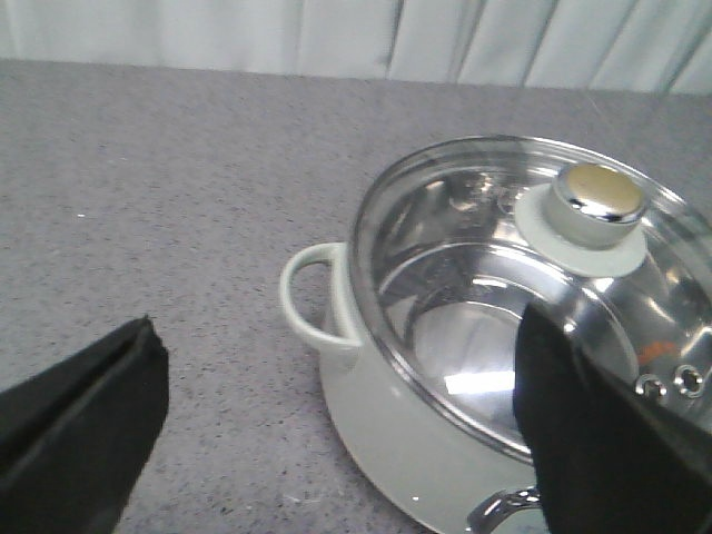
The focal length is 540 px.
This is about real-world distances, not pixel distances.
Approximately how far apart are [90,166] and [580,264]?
449 mm

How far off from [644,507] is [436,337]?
1.040 ft

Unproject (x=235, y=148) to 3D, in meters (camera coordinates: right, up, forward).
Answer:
(-0.127, 0.098, 0.570)

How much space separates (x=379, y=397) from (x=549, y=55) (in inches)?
23.54

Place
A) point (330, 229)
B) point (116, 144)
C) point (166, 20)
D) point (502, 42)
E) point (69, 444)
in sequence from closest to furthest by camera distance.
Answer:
point (69, 444)
point (330, 229)
point (116, 144)
point (166, 20)
point (502, 42)

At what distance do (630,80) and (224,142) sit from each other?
56.5 cm

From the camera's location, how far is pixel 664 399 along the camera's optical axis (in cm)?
29.8

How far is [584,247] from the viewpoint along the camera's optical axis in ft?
0.896

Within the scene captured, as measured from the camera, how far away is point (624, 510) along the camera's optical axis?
7.5cm

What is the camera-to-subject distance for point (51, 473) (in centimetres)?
6.9

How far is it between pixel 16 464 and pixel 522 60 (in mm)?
756

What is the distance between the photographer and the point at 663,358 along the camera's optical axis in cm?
33.3

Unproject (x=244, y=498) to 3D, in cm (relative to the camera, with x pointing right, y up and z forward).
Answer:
(-6.9, -15.6, 33.5)

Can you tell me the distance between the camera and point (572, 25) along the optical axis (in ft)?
2.267

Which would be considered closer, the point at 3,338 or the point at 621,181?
the point at 621,181

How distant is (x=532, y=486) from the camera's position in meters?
0.245

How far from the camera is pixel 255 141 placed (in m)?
0.582

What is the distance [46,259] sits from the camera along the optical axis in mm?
440

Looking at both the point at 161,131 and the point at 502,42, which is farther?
the point at 502,42

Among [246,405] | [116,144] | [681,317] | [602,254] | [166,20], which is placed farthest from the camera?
[166,20]

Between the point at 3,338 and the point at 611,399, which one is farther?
the point at 3,338

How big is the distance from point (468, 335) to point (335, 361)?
0.118 metres

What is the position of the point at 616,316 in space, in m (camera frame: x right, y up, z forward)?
(0.185, -0.053, 0.390)
